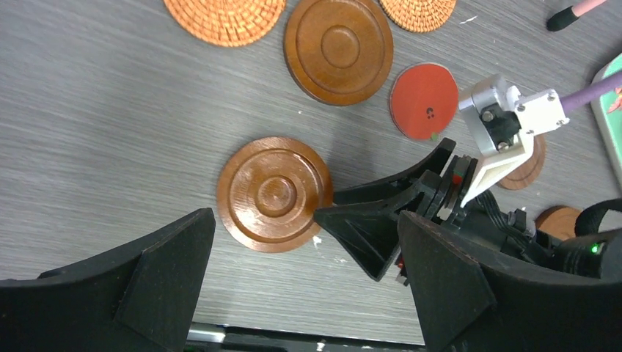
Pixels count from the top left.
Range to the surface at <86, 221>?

26.0 cm.

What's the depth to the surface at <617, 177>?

44.3 cm.

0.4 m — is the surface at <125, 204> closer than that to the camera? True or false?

True.

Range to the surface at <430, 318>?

11.1 cm.

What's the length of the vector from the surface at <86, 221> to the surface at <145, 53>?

14.8 cm.

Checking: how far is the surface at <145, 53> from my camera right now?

26.0 cm.

